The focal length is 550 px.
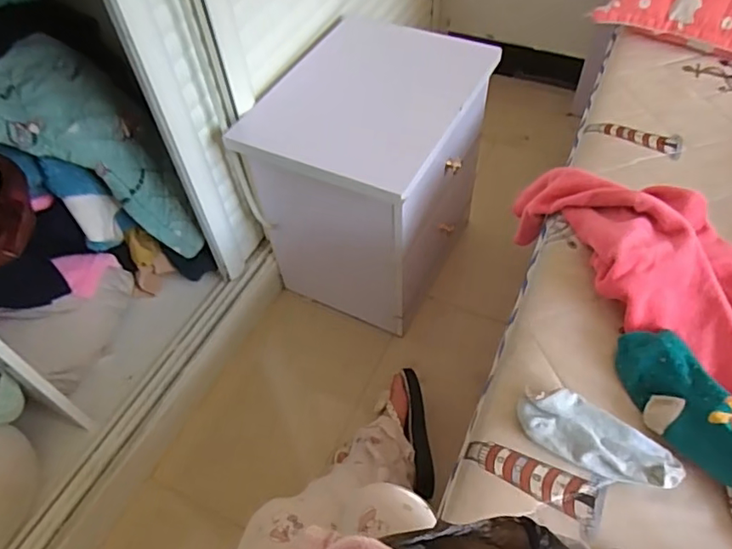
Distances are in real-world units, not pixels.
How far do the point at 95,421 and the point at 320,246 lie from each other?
52.2 cm

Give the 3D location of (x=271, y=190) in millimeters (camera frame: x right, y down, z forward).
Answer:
(-180, -160, 1046)

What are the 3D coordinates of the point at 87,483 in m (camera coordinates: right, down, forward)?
(-0.464, 0.350, 0.913)

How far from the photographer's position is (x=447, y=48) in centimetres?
104.5

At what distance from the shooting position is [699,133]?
89.0 centimetres

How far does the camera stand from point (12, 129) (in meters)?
0.859

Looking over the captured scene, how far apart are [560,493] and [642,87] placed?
755mm

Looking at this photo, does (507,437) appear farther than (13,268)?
No

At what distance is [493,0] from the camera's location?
159.1 cm

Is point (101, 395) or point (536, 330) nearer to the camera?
point (536, 330)

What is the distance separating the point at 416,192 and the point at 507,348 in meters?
0.311

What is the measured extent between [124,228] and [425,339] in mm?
652

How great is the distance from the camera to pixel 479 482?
1.872 ft

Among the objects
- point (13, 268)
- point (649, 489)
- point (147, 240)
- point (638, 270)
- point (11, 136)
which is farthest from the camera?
point (147, 240)

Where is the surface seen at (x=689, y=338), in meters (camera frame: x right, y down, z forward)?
(0.382, 0.076, 0.645)

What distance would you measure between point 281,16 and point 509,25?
0.906m

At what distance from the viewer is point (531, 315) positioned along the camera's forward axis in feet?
2.320

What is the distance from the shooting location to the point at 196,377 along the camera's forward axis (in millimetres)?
1084

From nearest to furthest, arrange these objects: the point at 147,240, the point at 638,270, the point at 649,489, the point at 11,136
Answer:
the point at 649,489 < the point at 638,270 < the point at 11,136 < the point at 147,240

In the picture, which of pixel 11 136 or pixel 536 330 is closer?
pixel 536 330

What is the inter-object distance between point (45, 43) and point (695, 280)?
3.640 feet

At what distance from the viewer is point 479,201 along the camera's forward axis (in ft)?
4.620

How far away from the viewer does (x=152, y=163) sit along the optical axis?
1.035 metres
